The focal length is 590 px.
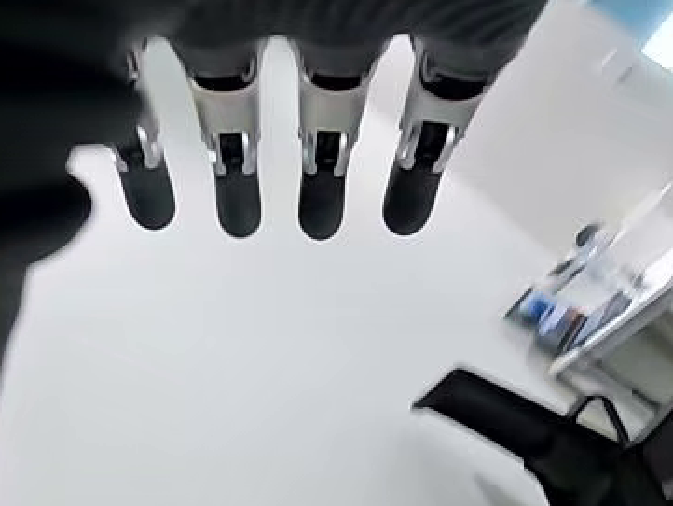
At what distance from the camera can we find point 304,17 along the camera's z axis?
0.083 metres

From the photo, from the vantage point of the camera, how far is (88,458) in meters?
0.820

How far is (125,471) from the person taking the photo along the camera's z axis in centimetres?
83.3

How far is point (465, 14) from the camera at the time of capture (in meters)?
0.086

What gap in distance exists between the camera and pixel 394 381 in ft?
4.328

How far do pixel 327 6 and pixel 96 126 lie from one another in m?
0.036

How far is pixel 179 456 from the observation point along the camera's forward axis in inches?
35.37

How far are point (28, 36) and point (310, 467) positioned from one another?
104.5cm

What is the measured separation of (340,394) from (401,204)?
1059 mm

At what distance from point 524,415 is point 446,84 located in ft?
3.410

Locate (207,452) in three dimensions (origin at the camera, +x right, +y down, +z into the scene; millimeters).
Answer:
(-213, 331, 931)

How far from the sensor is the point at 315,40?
0.290 ft

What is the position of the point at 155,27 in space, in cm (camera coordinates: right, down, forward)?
(-1.9, -2.4, 6.4)

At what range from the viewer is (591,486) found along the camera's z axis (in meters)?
1.031

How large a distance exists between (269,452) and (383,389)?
1.181 ft

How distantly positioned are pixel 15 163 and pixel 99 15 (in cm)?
1.6

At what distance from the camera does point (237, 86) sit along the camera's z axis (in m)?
0.149

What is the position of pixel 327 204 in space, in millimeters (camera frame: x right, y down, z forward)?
(-4, -17, 212)
